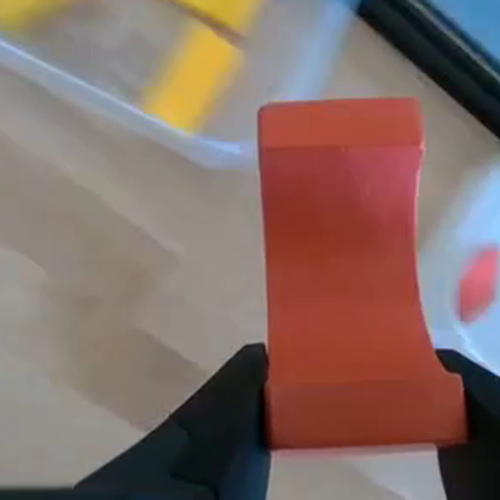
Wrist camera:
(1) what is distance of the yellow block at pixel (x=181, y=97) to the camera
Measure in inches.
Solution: 12.2 in
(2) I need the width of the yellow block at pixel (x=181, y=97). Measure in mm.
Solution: 33 mm
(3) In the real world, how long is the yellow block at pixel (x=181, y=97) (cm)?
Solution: 5.6 cm
